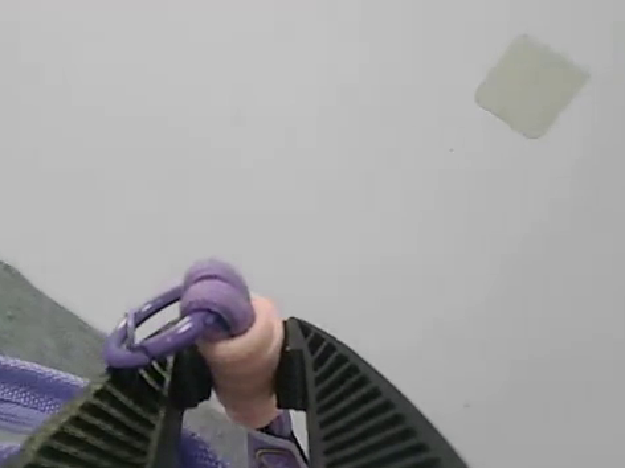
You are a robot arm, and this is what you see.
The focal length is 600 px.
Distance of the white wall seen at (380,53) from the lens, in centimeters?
~45.0 centimetres

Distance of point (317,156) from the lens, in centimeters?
~47.2 centimetres

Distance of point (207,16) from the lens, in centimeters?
~47.2 centimetres

